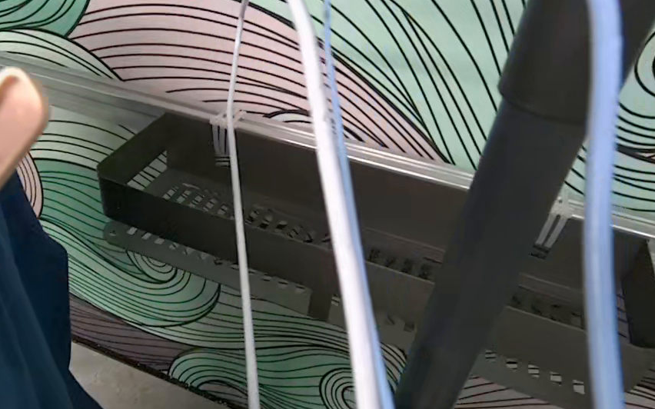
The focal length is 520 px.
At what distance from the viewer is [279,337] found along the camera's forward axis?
64.1cm

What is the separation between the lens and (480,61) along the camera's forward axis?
1.421ft

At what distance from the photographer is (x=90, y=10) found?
0.497 meters

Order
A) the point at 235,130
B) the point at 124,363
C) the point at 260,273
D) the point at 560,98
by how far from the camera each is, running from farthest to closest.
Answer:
the point at 124,363 > the point at 235,130 > the point at 260,273 > the point at 560,98

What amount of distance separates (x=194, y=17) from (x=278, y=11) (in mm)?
81

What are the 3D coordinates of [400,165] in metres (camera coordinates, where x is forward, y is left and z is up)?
(0.467, -0.057, 0.027)

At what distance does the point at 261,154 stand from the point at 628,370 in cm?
30.7

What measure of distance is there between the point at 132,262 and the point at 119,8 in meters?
0.297

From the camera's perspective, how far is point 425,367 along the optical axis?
187mm

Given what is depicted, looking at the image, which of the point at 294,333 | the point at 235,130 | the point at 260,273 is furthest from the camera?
the point at 294,333

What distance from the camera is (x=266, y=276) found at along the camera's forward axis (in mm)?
388

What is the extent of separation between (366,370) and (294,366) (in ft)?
1.985

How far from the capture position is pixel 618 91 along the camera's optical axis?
0.116 metres

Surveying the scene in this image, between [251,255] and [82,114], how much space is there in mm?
266

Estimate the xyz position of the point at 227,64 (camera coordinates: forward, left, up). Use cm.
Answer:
(48.9, 9.5, 11.8)

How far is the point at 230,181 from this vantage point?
49.4 centimetres

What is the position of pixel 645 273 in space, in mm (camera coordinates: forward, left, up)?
(400, -211, -48)

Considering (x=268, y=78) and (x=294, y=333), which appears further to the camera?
(x=294, y=333)

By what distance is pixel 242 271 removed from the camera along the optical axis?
37.6 cm

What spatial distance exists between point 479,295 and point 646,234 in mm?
317

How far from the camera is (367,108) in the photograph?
0.470 meters

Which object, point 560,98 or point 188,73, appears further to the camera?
point 188,73

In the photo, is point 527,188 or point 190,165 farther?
point 190,165
